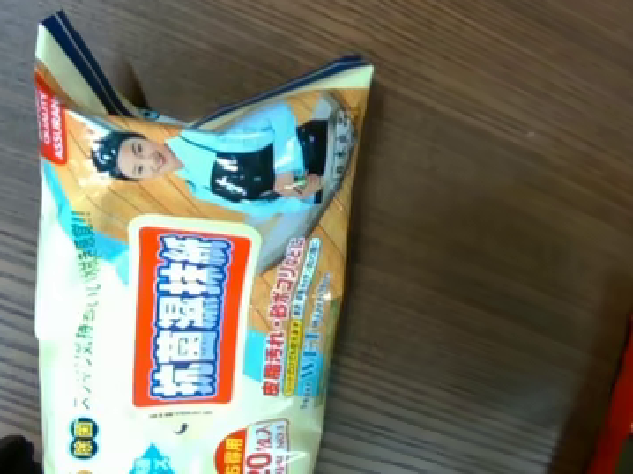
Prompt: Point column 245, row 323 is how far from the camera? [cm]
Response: 24.5 centimeters.

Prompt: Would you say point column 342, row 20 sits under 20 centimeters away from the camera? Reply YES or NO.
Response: NO

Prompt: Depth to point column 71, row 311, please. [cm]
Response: Maybe 22.7 centimeters.

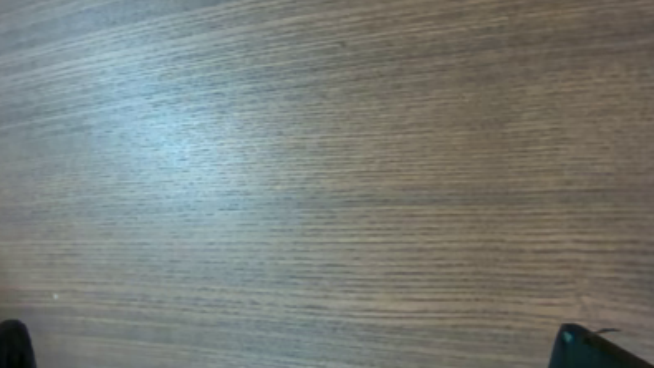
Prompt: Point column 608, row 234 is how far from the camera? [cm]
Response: 21.0 centimeters.

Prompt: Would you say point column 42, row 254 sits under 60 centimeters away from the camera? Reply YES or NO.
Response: YES

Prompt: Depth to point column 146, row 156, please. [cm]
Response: Maybe 27.6 centimeters.

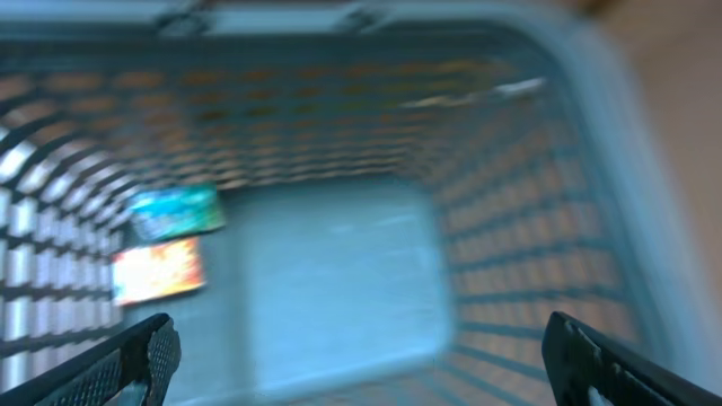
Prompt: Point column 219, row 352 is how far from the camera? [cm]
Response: 37.8 centimeters.

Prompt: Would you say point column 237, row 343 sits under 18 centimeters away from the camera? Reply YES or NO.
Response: NO

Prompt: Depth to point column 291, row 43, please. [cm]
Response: Maybe 23.5 centimeters.

